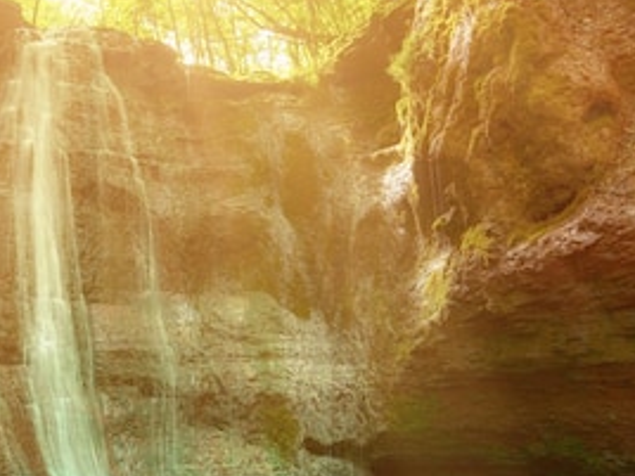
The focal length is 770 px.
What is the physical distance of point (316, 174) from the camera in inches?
635

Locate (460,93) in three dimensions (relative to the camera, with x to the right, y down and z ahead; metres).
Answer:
(1.99, -2.10, 11.56)

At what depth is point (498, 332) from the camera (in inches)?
413

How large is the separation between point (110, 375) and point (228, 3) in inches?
661

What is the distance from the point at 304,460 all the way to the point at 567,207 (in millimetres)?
5675

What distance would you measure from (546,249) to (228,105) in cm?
911

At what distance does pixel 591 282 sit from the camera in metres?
9.28

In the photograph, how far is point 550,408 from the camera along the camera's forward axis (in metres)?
10.2

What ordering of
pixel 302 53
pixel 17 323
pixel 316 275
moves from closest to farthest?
1. pixel 17 323
2. pixel 316 275
3. pixel 302 53

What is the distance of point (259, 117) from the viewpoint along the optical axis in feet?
55.0

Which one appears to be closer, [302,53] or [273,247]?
[273,247]

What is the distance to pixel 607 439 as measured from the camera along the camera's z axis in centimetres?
966

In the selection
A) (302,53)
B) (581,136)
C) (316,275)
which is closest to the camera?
(581,136)

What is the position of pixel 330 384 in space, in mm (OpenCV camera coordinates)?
(150, 2439, 13301)

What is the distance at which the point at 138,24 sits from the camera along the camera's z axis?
27.2 metres

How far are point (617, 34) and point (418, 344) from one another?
193 inches

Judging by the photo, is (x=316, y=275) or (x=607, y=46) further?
(x=316, y=275)

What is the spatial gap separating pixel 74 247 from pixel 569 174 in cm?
842

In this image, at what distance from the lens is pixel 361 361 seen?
43.9 ft

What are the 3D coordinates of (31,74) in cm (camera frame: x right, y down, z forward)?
(-599, -344, 1538)

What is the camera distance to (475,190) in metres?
11.3

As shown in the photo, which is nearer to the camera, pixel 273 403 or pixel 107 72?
pixel 273 403

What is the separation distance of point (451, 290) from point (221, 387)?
438cm
